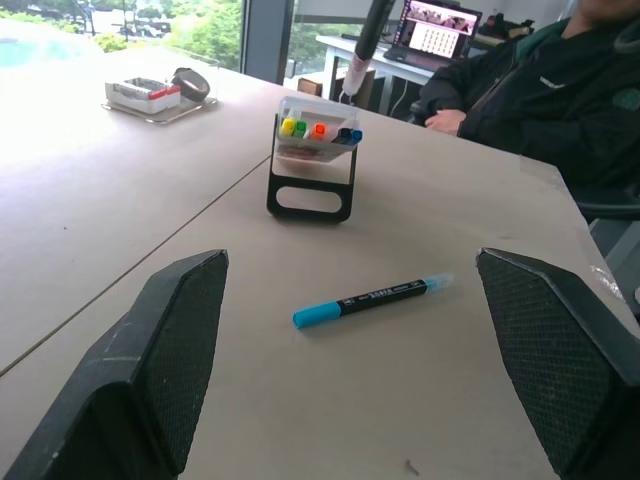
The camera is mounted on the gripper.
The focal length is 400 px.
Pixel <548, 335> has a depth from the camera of 7 cm.
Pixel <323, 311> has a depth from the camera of 26 cm.
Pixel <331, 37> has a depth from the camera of 125 cm.
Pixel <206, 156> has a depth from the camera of 43 cm.
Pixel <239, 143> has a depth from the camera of 47 cm.
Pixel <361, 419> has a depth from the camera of 21 cm.
